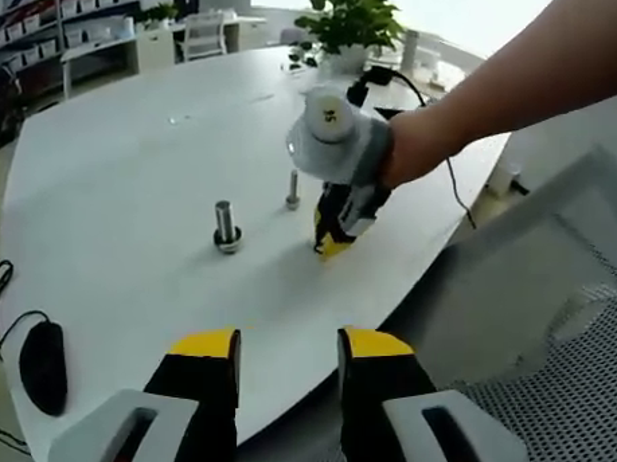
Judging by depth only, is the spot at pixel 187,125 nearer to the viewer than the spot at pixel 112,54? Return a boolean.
true
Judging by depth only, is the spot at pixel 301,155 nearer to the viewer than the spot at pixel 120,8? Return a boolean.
true
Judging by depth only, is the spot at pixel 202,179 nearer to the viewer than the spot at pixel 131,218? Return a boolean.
false
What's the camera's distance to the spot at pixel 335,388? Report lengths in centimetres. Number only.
25.2
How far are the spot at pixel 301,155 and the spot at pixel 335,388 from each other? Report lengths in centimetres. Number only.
22.4
